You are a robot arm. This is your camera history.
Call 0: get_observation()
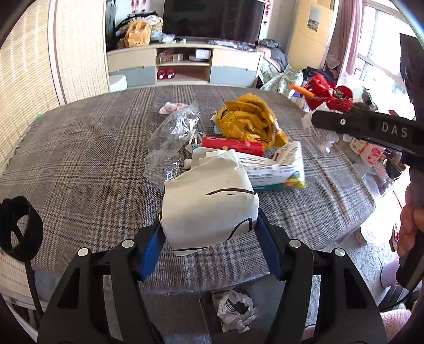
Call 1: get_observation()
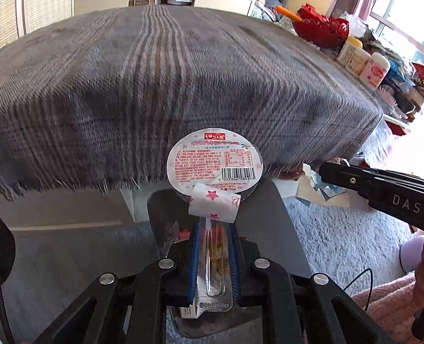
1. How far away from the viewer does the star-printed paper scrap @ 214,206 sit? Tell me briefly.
10.5cm.
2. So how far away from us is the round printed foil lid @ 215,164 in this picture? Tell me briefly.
About 13.2cm from the camera.
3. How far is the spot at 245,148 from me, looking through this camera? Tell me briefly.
Approximately 14.4cm.
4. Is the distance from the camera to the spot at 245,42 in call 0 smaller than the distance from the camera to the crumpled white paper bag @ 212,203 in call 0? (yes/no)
no
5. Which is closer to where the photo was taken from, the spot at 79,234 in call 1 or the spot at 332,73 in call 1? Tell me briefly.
The spot at 332,73 in call 1 is nearer the lens.
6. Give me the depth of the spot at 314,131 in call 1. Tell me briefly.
24.3cm or so.
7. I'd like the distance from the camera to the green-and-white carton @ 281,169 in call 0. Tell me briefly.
It's 18.7cm away.
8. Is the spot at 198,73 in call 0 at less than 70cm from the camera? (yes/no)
no
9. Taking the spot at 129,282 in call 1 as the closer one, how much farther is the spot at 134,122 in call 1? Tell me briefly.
By about 9.0cm.
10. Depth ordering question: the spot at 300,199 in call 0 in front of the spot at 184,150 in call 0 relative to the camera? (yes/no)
yes
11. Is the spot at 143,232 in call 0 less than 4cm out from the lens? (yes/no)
no
